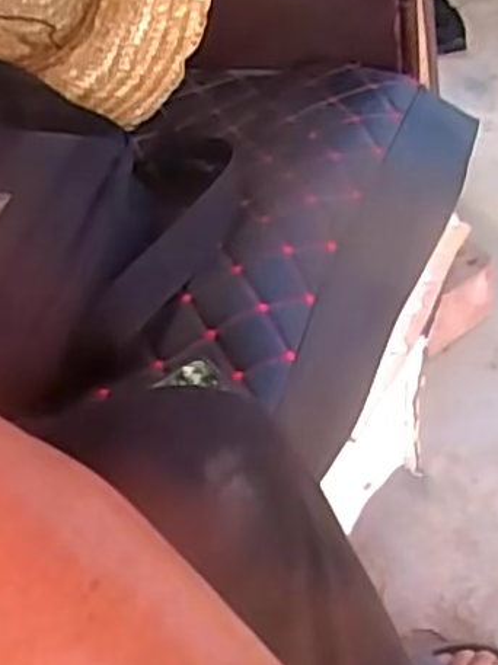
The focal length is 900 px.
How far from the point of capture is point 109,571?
0.927 feet

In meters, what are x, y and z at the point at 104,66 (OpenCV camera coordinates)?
(-0.125, -0.230, 0.804)

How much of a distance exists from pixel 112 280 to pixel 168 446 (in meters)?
0.33

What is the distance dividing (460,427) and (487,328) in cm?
14.6

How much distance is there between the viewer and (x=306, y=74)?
88.4 cm

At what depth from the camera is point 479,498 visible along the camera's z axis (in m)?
0.92

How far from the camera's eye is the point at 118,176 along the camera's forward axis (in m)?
0.71

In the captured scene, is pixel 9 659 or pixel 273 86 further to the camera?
pixel 273 86

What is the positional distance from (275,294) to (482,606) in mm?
394

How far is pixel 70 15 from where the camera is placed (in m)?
0.90

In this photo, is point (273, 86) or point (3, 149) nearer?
point (3, 149)

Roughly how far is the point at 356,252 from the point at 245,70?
1.011ft

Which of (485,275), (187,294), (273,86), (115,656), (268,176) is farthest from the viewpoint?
(485,275)

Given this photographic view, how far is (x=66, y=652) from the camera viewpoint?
0.885 feet

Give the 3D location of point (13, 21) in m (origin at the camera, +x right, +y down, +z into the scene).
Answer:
(-0.226, -0.299, 0.902)

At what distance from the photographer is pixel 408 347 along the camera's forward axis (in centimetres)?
75.7

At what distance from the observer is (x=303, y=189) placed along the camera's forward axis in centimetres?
72.9

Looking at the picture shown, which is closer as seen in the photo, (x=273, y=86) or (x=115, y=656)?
(x=115, y=656)

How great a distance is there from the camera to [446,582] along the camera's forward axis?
860 millimetres

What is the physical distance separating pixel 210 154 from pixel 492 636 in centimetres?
51.2

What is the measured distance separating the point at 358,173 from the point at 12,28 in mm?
385

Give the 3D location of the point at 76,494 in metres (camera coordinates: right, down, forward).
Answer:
(-0.059, 0.055, 0.309)

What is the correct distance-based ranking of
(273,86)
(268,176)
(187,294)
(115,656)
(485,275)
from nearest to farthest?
(115,656) → (187,294) → (268,176) → (273,86) → (485,275)
